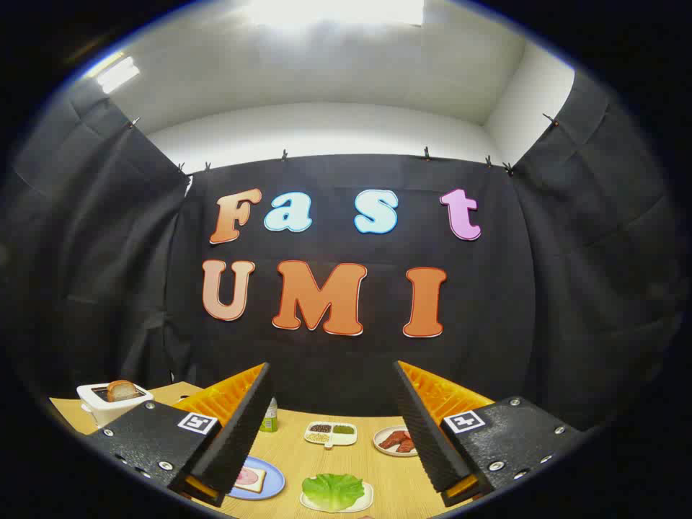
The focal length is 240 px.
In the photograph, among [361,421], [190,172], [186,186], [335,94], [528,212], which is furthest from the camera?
[335,94]

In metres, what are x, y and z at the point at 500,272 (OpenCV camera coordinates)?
(0.713, 0.062, 0.923)

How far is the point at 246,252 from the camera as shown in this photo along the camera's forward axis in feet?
3.543

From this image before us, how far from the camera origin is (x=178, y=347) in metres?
0.965

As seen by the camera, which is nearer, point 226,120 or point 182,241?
point 182,241

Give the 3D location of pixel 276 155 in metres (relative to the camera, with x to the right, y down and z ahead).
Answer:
(-0.519, -0.920, 1.593)

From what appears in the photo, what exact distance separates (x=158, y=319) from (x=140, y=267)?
34.7 cm

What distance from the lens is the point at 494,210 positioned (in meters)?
1.062

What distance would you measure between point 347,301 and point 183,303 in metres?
0.895

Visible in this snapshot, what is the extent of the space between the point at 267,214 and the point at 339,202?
14.82 inches

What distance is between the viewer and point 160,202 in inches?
44.16

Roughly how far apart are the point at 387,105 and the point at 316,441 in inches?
114.14

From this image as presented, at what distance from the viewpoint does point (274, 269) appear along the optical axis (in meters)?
1.019

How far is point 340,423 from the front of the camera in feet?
2.005

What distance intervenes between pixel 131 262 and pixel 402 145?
2.068 meters

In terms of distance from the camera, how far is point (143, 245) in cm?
98.4

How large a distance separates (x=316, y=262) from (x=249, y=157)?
4.183ft

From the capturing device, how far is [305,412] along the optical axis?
0.765m

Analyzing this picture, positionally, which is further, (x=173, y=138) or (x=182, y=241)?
(x=173, y=138)

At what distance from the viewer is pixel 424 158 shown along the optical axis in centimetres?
127.5

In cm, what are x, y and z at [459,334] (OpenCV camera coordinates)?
(46.8, 34.3, 84.5)

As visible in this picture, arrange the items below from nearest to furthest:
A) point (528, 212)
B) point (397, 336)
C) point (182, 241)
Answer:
1. point (397, 336)
2. point (528, 212)
3. point (182, 241)
